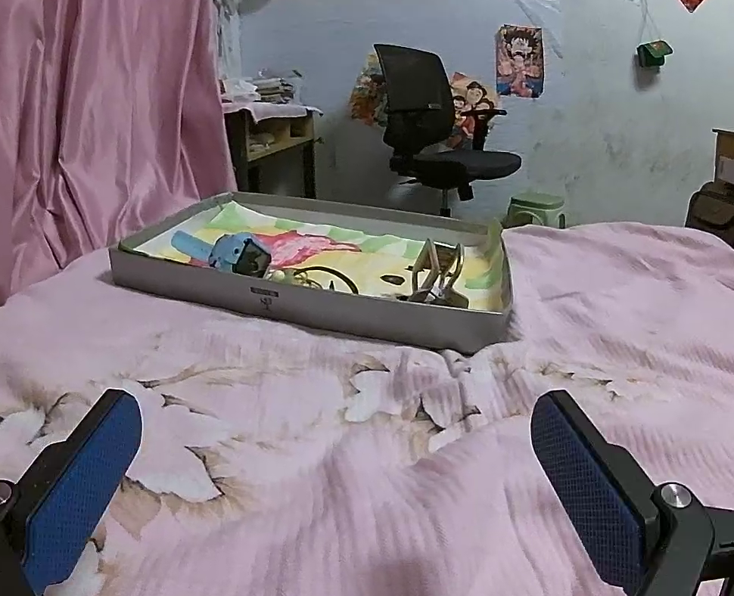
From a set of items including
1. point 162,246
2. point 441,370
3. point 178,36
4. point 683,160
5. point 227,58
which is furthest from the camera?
point 683,160

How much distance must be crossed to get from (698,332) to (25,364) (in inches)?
19.83

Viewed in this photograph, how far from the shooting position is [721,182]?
1311 millimetres

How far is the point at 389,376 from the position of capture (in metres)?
0.29

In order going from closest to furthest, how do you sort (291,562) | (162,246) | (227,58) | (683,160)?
(291,562) < (162,246) < (227,58) < (683,160)

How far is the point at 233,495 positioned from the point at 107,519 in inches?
2.11

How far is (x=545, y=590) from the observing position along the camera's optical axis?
0.423ft

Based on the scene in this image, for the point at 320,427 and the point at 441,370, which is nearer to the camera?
the point at 320,427

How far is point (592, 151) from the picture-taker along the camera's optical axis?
6.948 feet

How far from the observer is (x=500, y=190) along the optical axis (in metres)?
2.22

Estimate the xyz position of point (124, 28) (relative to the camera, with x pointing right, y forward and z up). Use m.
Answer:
(-0.612, 0.921, 0.682)

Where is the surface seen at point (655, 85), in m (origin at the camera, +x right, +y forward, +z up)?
(1.571, 1.940, 1.085)

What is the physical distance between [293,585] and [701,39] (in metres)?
2.95

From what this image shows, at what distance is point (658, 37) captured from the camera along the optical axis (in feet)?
6.03

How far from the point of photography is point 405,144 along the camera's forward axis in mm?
1838

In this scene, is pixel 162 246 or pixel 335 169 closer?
pixel 162 246

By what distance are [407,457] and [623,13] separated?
102.04 inches

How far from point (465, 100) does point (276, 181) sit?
3.382 ft

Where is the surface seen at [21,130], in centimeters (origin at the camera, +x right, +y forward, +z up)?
(-54.2, 54.8, 25.5)

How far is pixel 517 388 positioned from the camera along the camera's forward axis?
0.26 meters

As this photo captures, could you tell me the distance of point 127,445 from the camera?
9.8 centimetres

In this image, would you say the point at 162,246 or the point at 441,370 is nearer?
the point at 441,370

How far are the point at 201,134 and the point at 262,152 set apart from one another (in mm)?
244
